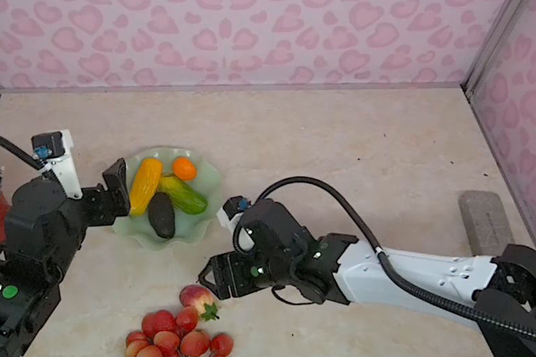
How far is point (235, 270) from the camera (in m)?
0.771
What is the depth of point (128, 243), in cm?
96.6
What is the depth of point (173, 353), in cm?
79.9
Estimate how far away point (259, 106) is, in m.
1.207
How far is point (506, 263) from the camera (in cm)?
49.4
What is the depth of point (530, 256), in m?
0.490
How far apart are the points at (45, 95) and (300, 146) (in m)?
0.610
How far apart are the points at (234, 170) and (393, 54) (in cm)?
47.9
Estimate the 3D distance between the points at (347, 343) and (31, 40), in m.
0.891
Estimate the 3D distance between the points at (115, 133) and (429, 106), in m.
0.733
